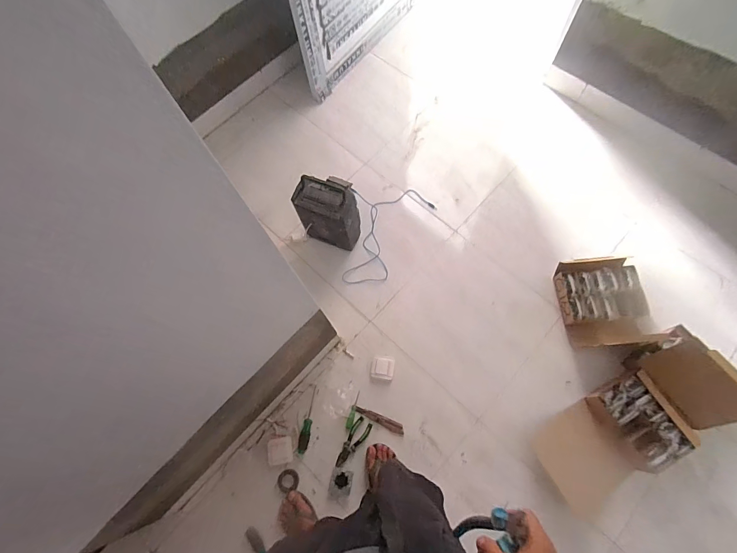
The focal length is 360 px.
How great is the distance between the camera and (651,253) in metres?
1.294

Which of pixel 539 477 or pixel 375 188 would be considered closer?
pixel 539 477

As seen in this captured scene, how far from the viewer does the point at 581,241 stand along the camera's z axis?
139.6 cm

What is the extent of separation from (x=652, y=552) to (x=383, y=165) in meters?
1.576

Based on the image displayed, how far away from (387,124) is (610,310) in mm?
1161

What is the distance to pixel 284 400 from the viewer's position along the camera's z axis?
48.72 inches

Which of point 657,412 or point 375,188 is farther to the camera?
point 375,188

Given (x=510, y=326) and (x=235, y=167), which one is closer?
(x=510, y=326)

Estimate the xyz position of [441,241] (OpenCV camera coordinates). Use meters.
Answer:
(0.285, -0.134, 1.402)

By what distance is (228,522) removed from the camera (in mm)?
1150

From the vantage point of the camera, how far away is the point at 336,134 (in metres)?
1.597

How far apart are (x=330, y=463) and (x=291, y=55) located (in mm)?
1749

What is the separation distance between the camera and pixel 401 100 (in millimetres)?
1695

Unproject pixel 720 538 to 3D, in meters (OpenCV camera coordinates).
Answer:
(1.049, 0.780, 1.079)

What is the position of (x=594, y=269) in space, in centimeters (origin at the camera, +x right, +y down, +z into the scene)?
(78.2, -2.6, 125.2)

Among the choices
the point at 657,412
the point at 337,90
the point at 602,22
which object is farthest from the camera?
the point at 337,90

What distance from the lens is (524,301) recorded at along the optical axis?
132.0 cm

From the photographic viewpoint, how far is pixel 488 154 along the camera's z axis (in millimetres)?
1567

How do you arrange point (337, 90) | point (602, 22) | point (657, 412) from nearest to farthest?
point (657, 412) → point (602, 22) → point (337, 90)

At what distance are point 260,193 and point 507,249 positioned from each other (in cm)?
103.2

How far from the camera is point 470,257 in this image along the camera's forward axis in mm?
1390

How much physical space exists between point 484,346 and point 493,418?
23.9 centimetres

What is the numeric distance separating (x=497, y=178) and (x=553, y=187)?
22.6cm
